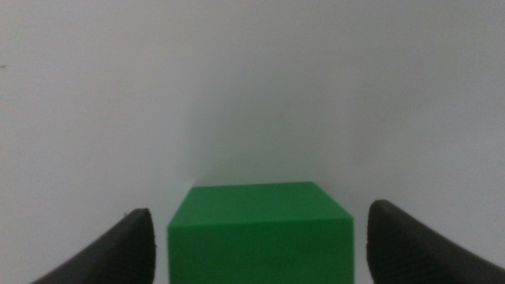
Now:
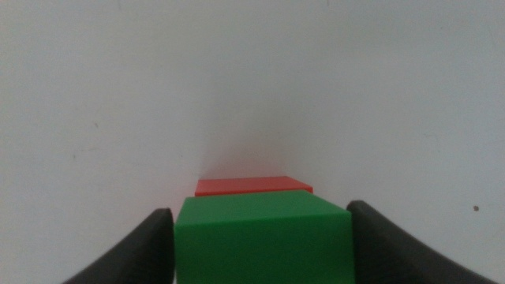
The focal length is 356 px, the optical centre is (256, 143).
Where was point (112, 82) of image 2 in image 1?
out of view
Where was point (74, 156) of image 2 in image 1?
out of view
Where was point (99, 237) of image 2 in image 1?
out of view
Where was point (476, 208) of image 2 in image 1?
out of view
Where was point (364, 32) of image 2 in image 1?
out of view
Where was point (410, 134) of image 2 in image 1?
out of view
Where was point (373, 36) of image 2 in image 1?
out of view
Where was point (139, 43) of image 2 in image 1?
out of view
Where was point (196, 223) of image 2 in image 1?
on the gripper
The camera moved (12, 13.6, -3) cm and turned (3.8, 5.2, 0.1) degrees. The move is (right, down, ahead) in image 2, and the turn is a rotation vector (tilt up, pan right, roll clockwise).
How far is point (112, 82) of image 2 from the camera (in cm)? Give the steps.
Same point in image 1: out of view, so can't triangulate
Estimated depth ≈ 18.9 cm
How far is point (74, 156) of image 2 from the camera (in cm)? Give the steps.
Same point in image 1: out of view, so can't triangulate
Estimated depth ≈ 18.7 cm
